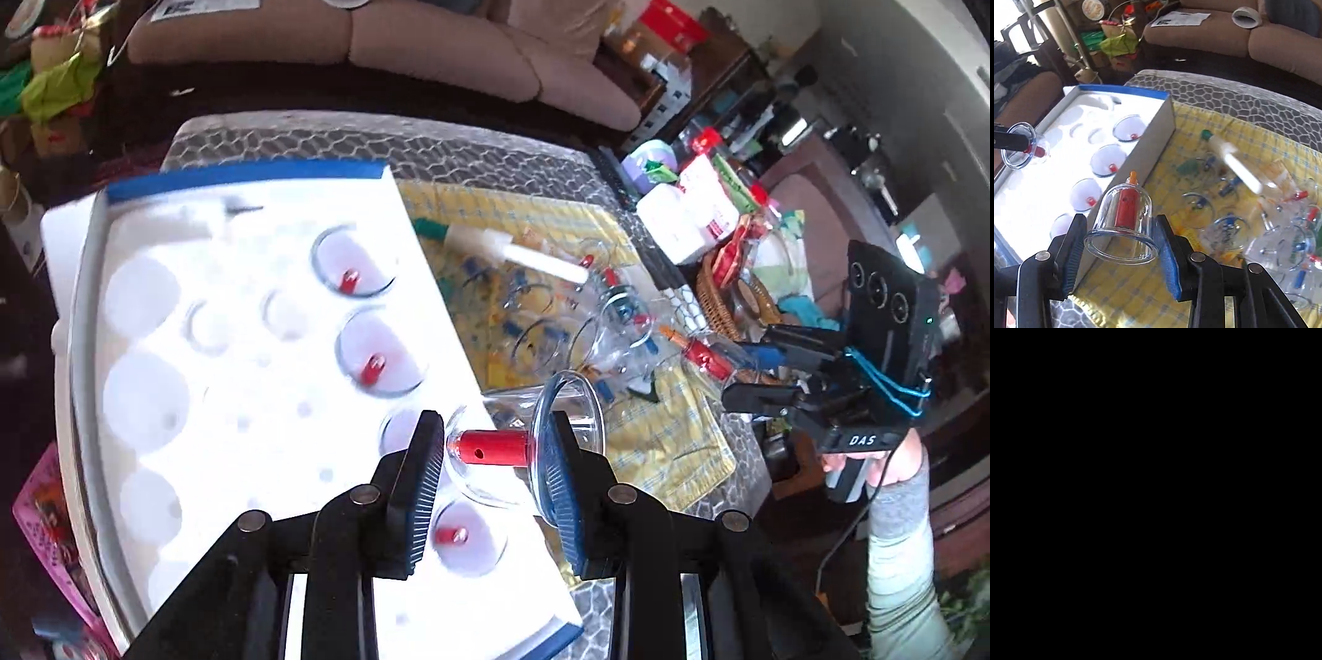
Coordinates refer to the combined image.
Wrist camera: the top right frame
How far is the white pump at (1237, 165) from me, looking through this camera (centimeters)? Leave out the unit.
30.8
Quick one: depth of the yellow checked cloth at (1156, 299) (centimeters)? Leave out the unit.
26.7
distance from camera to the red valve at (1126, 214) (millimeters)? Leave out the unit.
117
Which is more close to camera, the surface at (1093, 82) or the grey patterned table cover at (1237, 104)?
grey patterned table cover at (1237, 104)
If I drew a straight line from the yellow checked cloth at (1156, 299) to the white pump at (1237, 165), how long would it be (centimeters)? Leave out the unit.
25.0
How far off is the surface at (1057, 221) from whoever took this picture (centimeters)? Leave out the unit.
28.2
